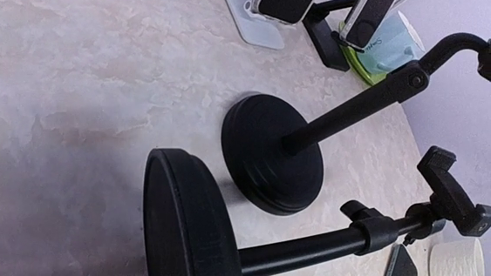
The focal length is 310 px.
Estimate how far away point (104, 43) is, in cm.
22.0
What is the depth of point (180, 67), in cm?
25.4
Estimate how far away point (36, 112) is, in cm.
17.4
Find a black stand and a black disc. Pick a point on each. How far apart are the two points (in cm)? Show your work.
Black stand: at (273, 157), depth ≈ 25.5 cm
Black disc: at (280, 183), depth ≈ 25.0 cm
Offset in the image plane ≈ 2.2 cm
Depth offset = 25.5 − 25.0 = 0.5 cm
Distance = √(offset in the image plane² + depth offset²) = √(2.2² + 0.5²) = 2.3 cm
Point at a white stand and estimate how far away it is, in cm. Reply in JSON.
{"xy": [257, 30], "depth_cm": 33.0}
